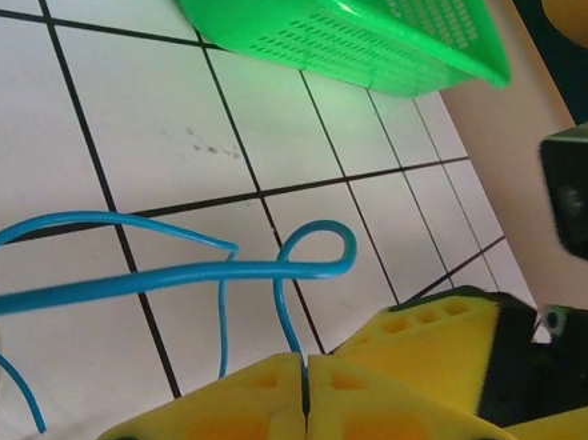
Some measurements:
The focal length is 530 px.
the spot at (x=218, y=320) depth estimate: 25.2 centimeters
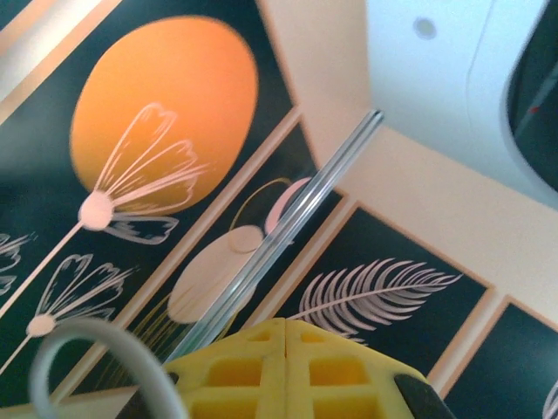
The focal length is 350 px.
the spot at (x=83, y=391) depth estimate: 58.3 centimeters
